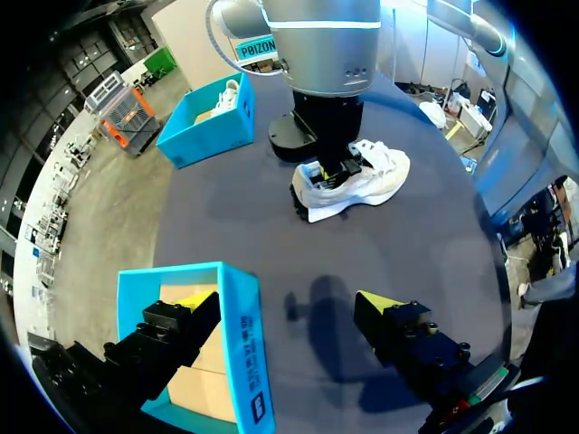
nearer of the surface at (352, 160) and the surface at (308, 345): the surface at (352, 160)
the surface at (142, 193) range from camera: 188 centimeters
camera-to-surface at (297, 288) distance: 36 centimeters
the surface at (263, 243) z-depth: 41 centimeters
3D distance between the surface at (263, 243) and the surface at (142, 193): 234 centimeters
